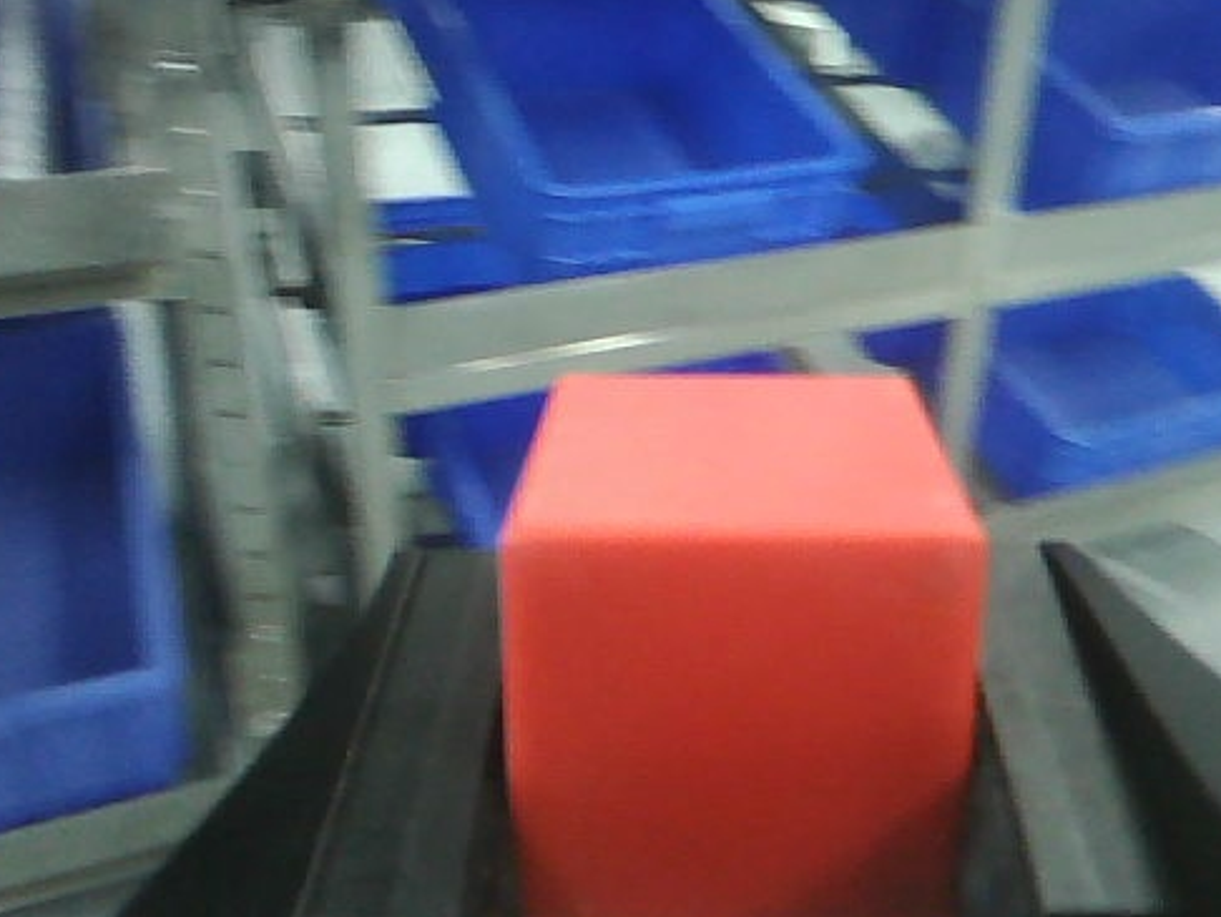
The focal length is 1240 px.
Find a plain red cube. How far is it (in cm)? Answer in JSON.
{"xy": [744, 639], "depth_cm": 8.7}
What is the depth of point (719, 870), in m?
0.089
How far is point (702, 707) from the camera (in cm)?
8.5
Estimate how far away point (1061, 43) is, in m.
1.624
